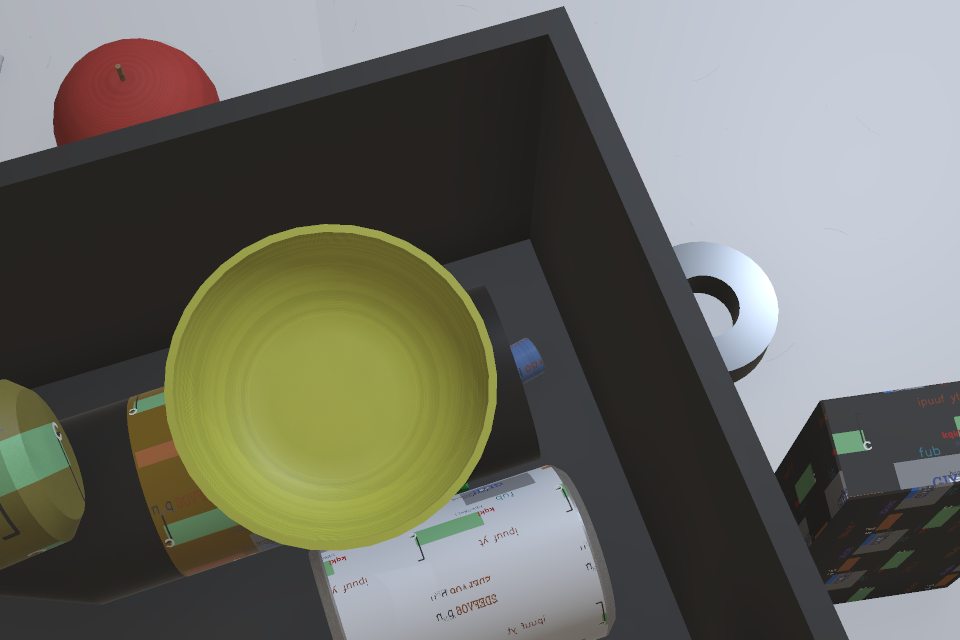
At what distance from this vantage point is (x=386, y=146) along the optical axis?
576mm

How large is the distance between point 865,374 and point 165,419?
326 mm

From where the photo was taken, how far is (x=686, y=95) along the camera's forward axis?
734 mm

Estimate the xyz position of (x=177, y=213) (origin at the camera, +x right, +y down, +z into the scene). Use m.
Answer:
(-0.121, -0.042, 0.568)

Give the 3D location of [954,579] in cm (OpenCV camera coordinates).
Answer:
(20.5, 11.2, 61.4)

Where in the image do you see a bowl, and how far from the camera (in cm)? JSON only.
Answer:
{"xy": [330, 387], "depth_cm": 54.1}

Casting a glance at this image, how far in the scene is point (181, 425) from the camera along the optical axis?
50.9 cm

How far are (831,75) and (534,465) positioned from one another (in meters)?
0.27

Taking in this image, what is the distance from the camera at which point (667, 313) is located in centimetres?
49.9

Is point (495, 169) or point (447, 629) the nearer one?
point (447, 629)

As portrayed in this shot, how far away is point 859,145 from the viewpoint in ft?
2.37

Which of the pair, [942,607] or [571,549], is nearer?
[571,549]

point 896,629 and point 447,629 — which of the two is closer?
point 447,629

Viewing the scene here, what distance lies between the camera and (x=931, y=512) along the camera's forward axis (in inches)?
19.67

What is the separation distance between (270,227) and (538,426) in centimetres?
15.4

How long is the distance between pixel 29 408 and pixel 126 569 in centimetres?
8.0

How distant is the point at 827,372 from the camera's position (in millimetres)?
670

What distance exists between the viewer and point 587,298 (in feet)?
2.01
